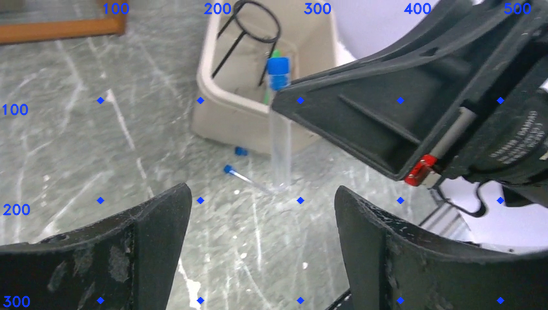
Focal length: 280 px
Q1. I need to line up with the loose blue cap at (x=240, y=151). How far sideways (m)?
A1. 0.050 m left

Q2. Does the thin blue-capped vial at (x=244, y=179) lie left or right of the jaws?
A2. left

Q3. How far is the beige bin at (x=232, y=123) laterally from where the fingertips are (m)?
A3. 0.051 m left

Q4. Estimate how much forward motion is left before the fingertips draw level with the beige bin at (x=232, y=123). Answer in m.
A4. 0.196 m

